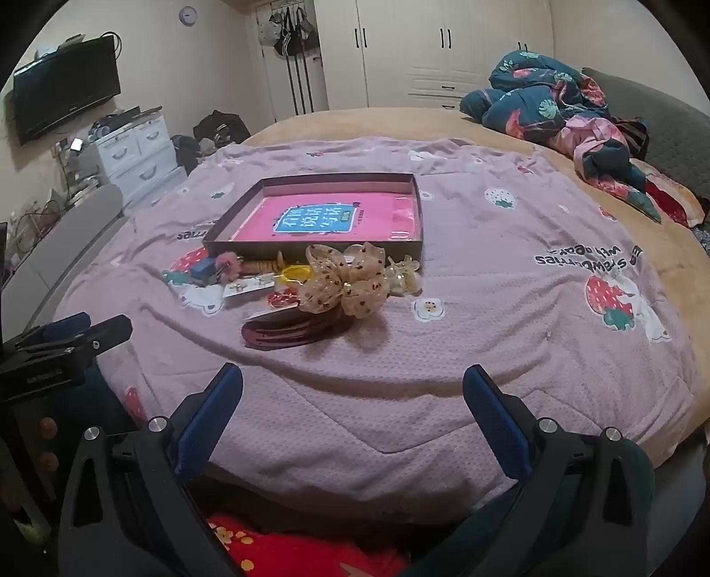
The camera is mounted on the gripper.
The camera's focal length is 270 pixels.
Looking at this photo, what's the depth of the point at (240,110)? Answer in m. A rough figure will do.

2.4 meters

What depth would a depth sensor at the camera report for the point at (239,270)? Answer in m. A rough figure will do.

0.3 meters

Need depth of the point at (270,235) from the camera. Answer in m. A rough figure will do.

0.4 meters

